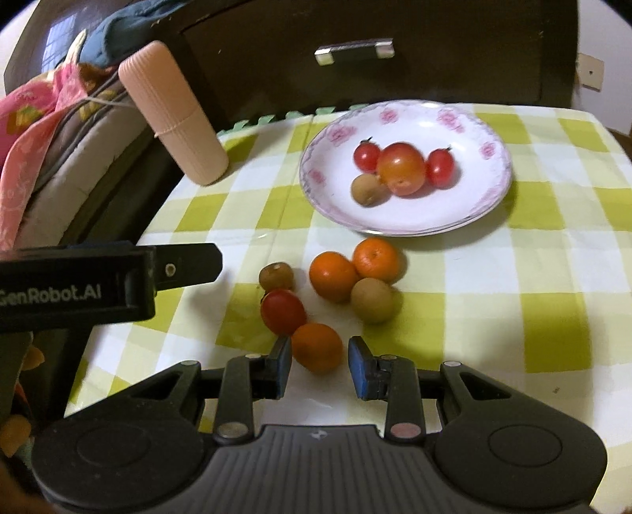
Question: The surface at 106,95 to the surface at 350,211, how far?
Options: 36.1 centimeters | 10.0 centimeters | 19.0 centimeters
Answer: 36.1 centimeters

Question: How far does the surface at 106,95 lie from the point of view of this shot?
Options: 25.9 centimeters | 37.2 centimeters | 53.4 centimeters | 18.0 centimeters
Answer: 25.9 centimeters

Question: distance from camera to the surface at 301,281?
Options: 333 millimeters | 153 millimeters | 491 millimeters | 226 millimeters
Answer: 226 millimeters

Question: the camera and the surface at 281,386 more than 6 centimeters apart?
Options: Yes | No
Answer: Yes

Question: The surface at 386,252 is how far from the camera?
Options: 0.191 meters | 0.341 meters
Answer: 0.191 meters

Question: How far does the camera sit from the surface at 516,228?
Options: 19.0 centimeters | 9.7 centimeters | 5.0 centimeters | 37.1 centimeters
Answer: 19.0 centimeters

